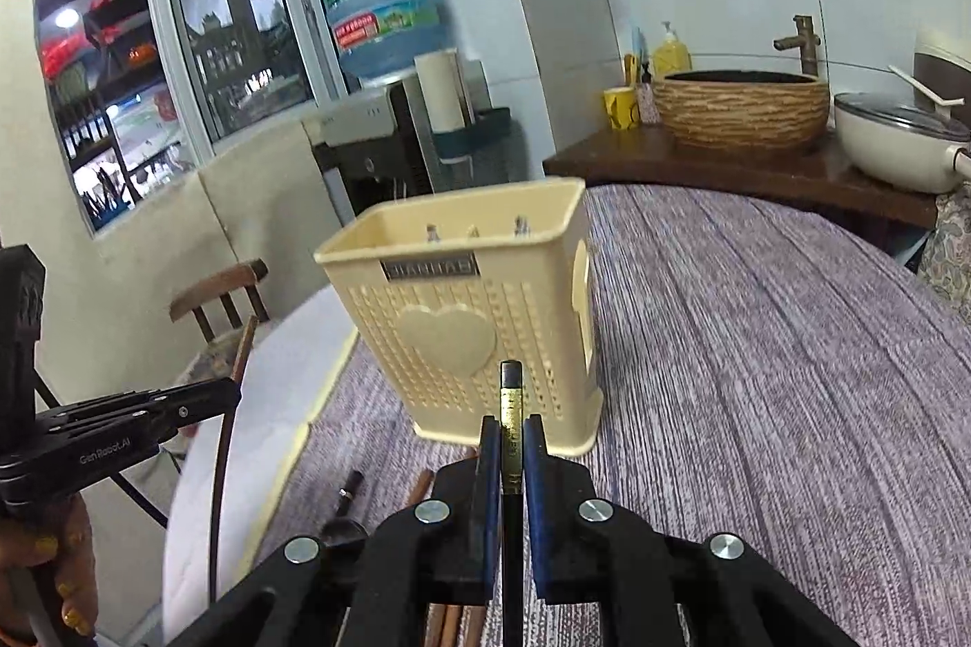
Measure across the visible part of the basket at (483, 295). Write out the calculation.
Actual size ~ 16.7 cm
Edges: (448, 193), (468, 444)
Size in the image = sqrt((468 - 448)**2 + (444 - 193)**2) = 252 px
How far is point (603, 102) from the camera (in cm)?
98.3
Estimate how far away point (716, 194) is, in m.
0.53
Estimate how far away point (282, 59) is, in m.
0.86
